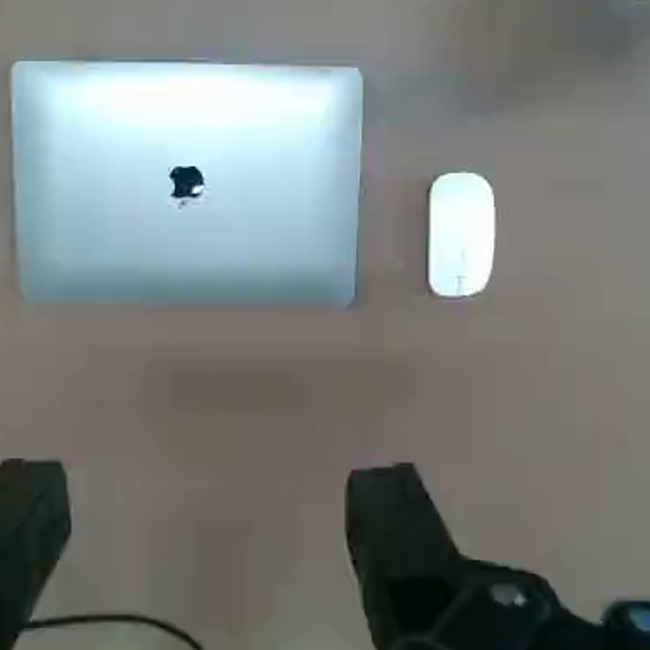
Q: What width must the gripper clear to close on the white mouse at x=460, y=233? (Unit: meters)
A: 0.062 meters
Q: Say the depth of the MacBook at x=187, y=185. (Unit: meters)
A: 0.582 meters
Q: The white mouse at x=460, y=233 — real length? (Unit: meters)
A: 0.114 meters
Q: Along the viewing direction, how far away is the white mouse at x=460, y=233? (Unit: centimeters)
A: 58.9 centimeters
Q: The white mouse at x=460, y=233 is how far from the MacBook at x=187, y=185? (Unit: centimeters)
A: 24.8 centimeters
